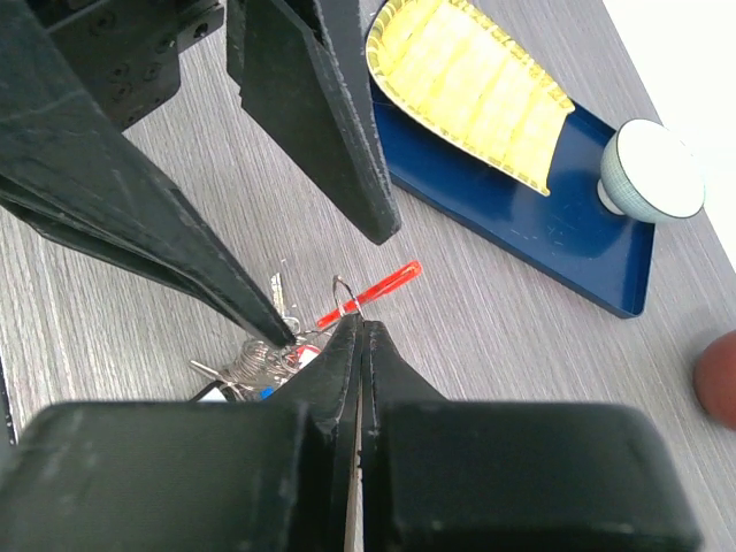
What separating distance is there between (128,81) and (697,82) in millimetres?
662

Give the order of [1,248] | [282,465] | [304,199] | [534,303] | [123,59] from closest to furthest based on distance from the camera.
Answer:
[282,465] < [123,59] < [1,248] < [304,199] < [534,303]

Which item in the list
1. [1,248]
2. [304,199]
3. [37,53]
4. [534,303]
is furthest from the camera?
[534,303]

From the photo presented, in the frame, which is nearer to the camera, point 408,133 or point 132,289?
point 132,289

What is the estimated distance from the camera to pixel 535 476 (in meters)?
0.031

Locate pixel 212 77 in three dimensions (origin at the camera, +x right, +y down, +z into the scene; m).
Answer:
(-0.123, -0.155, 0.350)

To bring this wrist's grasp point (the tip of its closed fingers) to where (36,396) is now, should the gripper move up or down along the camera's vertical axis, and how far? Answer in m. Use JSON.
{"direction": "down", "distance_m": 0.050}

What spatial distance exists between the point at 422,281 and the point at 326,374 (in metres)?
0.277

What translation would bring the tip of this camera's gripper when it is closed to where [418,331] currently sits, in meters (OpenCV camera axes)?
(0.040, 0.026, 0.203)

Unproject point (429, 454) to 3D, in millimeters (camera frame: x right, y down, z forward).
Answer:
(4, 13, 32)

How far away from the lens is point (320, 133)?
0.129 m

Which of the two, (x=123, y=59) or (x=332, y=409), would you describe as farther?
(x=123, y=59)

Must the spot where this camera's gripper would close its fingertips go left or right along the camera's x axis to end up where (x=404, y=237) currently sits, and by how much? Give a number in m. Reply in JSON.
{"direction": "right", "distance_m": 0.031}

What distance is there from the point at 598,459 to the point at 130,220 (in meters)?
0.086

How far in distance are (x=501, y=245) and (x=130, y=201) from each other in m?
0.355

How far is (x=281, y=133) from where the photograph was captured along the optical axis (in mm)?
144

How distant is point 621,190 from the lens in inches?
16.64

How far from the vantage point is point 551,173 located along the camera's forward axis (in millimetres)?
460

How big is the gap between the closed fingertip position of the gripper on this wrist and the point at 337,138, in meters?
0.061

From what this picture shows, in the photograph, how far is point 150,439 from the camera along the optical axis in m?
0.033

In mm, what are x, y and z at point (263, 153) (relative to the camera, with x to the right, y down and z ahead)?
(-82, -94, 348)

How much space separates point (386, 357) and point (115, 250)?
0.268 feet

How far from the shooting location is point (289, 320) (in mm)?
317

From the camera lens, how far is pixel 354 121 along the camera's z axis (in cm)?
12.0

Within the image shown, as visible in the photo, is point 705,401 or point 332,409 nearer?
point 332,409

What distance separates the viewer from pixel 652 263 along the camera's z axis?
0.478 metres

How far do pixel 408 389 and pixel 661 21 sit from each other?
2.281ft
